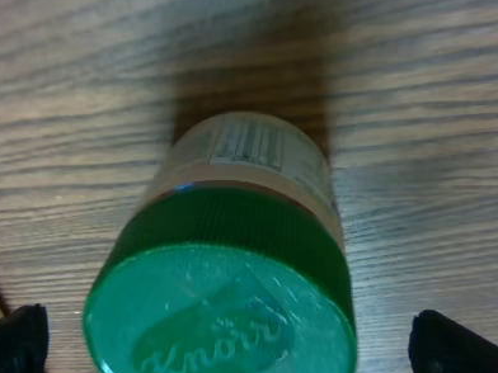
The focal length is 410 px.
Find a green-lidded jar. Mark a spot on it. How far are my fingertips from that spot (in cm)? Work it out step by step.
Where the fingertips would meet: at (230, 329), depth ≈ 9.5 cm
Green-lidded jar: at (219, 327), depth ≈ 9.2 cm
Forward = object depth − fingertip depth = 9.2 − 9.5 = -0.3 cm
Right of the fingertips ≈ -0.3 cm
Down from the fingertips ≈ -0.1 cm
Distance = √(forward² + right² + down²) = √((-0.3)² + (-0.3)² + (-0.1)²) = 0.4 cm
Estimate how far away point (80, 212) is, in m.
0.19
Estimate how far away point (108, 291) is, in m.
0.09
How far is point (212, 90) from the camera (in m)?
0.15
